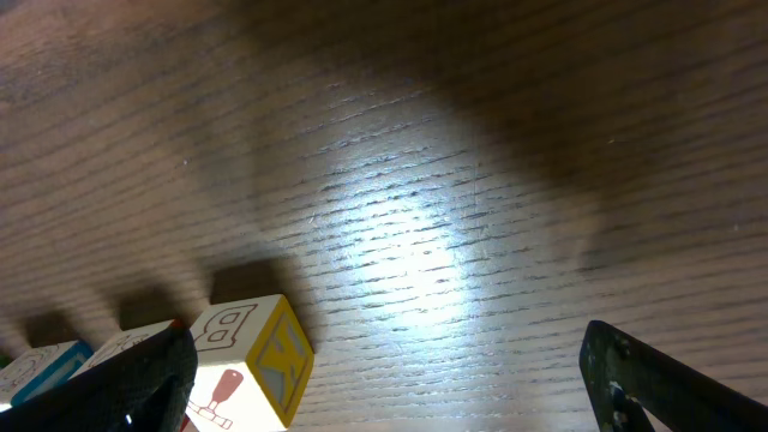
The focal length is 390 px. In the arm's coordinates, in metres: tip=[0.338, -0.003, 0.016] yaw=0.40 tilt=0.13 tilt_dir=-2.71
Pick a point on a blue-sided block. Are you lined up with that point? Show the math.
Blue-sided block: pixel (43, 367)
Where the gripper would land: (392, 289)
Offset right in the image ≈ -0.128 m
Offset up in the image ≈ -0.041 m
Image right, in the arm's axes = (cos(yaw), sin(yaw)) = (cos(0.40), sin(0.40)) = (0.921, 0.389)
Image up, in the arm's axes = (-sin(yaw), cos(yaw)) = (-0.389, 0.921)
Move = offset right · image right + offset up · image up = -0.128 · (0.921, 0.389) + (-0.041) · (-0.389, 0.921) = (-0.102, -0.088) m
Target = tip + move = (0.338, -0.003) + (-0.102, -0.088) = (0.236, -0.091) m
Length of the move = √((-0.102)² + (-0.088)²) = 0.135 m
Lined up (within 0.02 m)? 0.135 ≥ 0.02, so no
